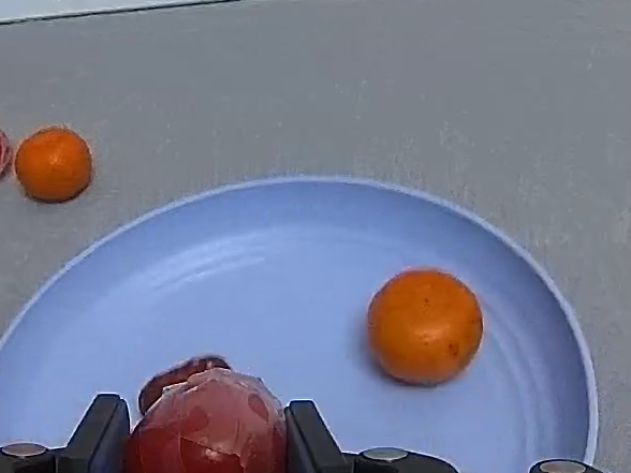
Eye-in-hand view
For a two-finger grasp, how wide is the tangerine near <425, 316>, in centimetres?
3.8 centimetres or so.
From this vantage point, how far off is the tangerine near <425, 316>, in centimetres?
About 24.5 centimetres from the camera.
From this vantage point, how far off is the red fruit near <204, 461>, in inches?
5.0 inches.
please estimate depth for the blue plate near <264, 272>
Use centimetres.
It's about 30.7 centimetres away.
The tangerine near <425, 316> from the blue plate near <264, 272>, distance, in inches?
Around 3.1 inches.
